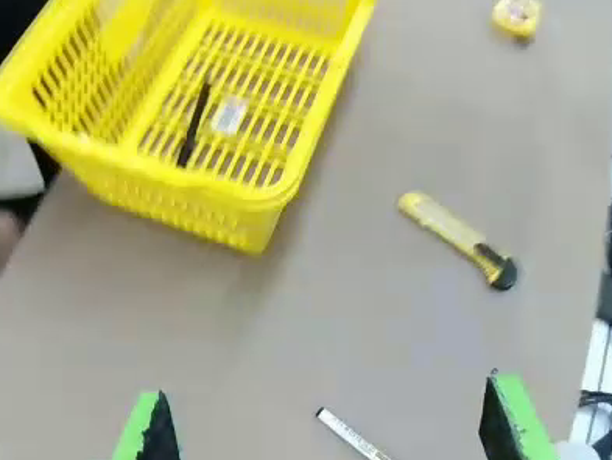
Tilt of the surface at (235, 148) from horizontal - 2°
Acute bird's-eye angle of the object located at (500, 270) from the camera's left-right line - 44°
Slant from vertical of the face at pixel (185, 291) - 90°
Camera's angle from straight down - 23°
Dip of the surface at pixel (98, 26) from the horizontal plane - 81°
